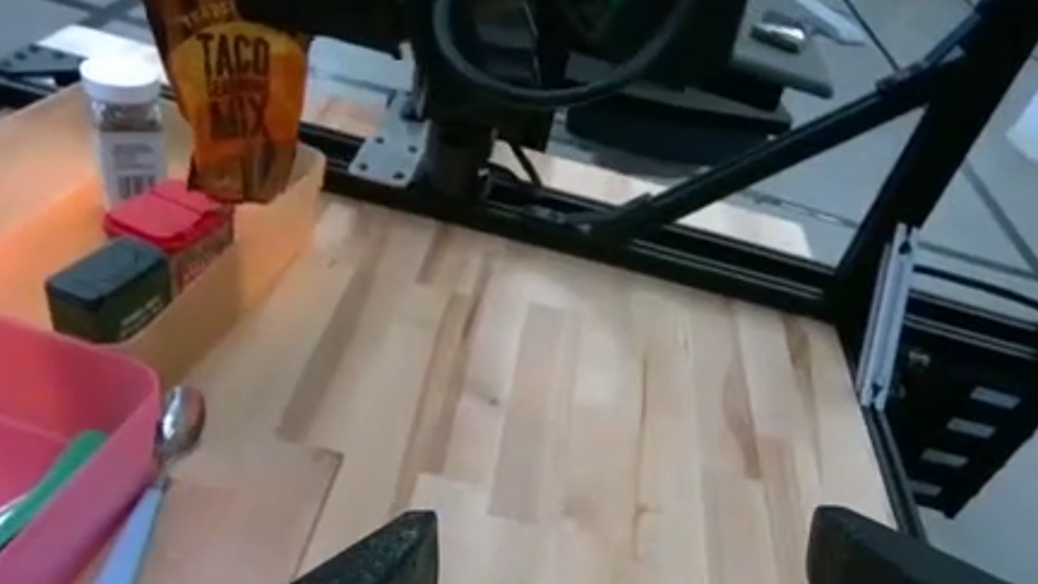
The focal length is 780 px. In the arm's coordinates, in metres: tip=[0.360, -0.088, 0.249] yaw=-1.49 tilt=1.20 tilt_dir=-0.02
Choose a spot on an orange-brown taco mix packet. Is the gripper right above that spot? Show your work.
Orange-brown taco mix packet: at (227, 97)
Going straight down, the gripper lands: below the image
Gap right in the image ≈ -0.155 m
Gap up in the image ≈ 0.319 m
Image right, in the arm's axes = (cos(yaw), sin(yaw)) = (cos(-1.49), sin(-1.49)) = (0.081, -0.997)
Image up, in the arm's axes = (-sin(yaw), cos(yaw)) = (0.997, 0.081)
Move = gap right · image right + gap up · image up = -0.155 · (0.081, -0.997) + 0.319 · (0.997, 0.081) = (0.305, 0.180) m
New position = tip + move = (0.360, -0.088) + (0.305, 0.180) = (0.665, 0.092) m
Distance to move = √(0.305² + 0.180²) = 0.354 m
Lined up (within 0.02 m)? 0.354 ≥ 0.02, so no
